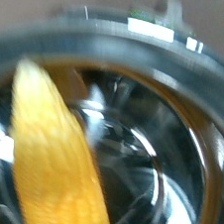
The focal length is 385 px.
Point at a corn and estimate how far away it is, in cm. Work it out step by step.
Pixel: (61, 197)
Opposite edges: (19, 201), (99, 181)
Span in pixels = √((99 - 19)² + (201 - 181)²) = 82 px
Actual span ≈ 4.4 cm
Distance from the camera = focal length · actual span / span in pixels = 385 · 4.4 / 82 = 20.7 cm
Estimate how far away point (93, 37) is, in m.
0.18
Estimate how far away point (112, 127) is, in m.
0.27
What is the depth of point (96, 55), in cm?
18.4
